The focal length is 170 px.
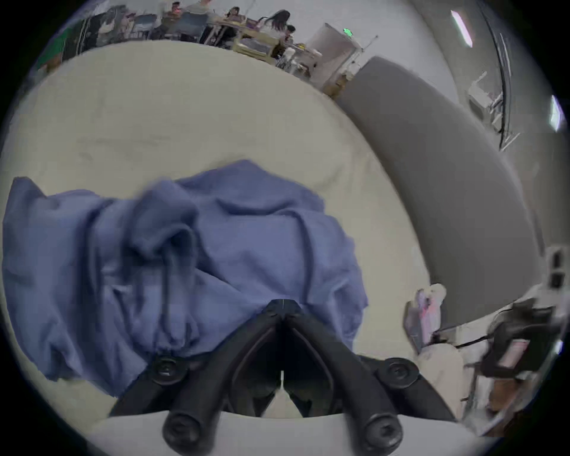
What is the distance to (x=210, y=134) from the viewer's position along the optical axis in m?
0.19

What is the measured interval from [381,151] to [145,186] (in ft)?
2.82

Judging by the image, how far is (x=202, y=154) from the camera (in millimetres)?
170

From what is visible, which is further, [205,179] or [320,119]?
[320,119]

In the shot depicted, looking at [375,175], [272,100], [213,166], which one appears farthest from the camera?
[375,175]

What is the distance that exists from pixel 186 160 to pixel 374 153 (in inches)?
31.88

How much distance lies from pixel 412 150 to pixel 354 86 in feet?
2.15

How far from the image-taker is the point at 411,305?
1.009 feet

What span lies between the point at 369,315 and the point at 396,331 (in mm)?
110

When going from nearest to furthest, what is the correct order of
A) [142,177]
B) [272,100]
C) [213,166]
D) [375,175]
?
[142,177] < [213,166] < [272,100] < [375,175]

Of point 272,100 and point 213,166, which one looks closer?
point 213,166

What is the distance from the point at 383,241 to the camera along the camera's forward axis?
1.099ft

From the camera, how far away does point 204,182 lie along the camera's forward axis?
0.472 feet

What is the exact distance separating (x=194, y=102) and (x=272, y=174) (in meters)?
0.19

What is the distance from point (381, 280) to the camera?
278 millimetres

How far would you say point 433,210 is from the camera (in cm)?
46.2

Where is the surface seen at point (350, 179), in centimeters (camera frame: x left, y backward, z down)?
(-15.4, -36.8, -11.6)

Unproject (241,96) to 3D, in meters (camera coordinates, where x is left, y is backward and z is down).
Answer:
(0.094, -0.282, -0.287)

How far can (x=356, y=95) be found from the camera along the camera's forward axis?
2.527 feet

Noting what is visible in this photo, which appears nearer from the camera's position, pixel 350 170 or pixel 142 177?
pixel 142 177

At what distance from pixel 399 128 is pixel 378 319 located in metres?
0.79

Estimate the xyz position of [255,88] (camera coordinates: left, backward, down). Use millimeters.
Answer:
(78, -339, -369)

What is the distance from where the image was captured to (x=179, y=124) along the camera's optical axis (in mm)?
168
